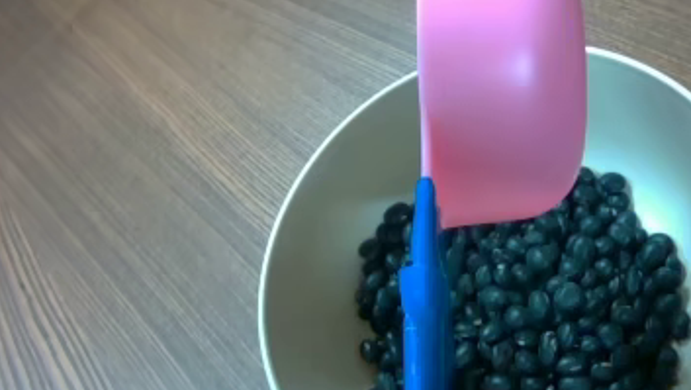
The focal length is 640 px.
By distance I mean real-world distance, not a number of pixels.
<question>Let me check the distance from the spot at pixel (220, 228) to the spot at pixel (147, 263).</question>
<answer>5.3 cm</answer>
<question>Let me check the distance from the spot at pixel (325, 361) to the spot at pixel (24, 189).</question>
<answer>36.4 cm</answer>
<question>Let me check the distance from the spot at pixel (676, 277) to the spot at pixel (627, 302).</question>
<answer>2.0 cm</answer>
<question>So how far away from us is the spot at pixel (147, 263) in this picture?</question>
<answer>41.6 cm</answer>
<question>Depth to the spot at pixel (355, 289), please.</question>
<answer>26.7 cm</answer>
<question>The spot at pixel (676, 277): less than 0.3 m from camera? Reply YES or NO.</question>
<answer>YES</answer>
